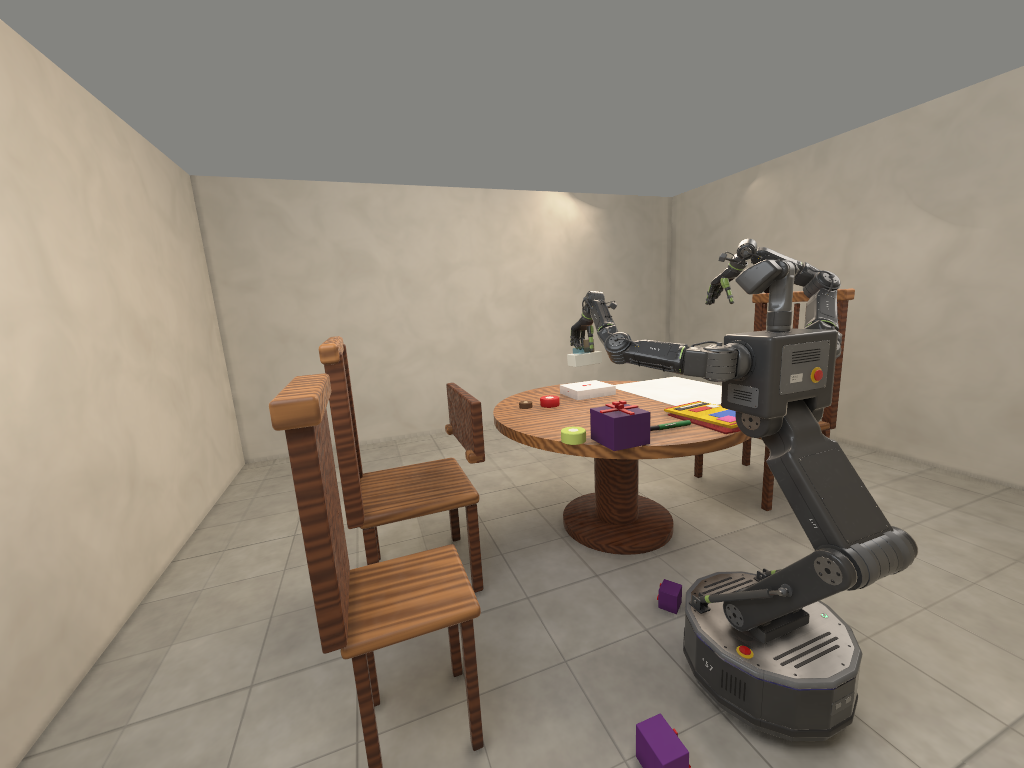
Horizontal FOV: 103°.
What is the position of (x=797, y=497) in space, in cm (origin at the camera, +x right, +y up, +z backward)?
(80.5, -32.0, -114.3)

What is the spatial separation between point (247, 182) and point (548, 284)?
10.054ft

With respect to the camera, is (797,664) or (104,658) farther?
(104,658)

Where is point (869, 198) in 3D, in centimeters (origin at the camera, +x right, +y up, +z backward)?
(283.7, 147.2, -321.7)

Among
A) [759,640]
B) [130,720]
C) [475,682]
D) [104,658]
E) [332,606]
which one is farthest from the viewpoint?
[104,658]

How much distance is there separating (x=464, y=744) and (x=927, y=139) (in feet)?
14.760

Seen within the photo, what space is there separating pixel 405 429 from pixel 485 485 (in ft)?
5.304

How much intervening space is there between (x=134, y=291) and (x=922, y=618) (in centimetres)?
422.5

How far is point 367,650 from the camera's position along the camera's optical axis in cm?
106.7

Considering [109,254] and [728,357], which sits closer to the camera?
[728,357]

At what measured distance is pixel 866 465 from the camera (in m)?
3.131

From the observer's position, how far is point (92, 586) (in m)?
1.730

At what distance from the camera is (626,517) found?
2383 mm

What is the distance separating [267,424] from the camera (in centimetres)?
394.8

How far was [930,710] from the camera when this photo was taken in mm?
1316

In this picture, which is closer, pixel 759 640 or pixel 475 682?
pixel 475 682

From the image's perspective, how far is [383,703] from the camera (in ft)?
4.738

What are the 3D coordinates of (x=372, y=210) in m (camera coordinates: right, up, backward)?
(-1.367, 1.700, -3.973)

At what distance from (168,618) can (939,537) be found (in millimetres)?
3970

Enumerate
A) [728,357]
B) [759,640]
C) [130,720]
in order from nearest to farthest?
[728,357] → [759,640] → [130,720]

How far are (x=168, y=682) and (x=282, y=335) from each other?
2939 mm

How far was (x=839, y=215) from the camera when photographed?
11.241ft

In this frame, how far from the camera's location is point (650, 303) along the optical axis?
5.291m
